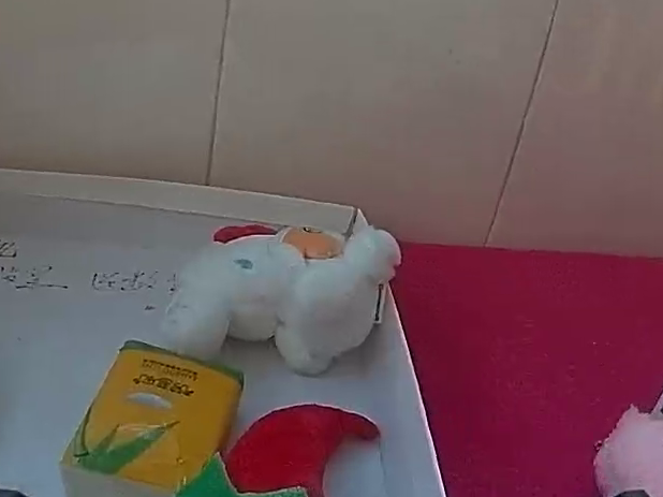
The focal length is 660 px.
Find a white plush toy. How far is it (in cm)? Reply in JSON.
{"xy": [300, 287], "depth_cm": 27.9}
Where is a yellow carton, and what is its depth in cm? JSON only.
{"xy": [157, 418], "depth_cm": 23.1}
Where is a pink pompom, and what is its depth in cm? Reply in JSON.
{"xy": [658, 456], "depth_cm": 24.6}
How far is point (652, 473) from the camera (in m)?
0.241
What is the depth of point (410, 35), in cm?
36.1
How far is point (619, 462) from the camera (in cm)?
25.4
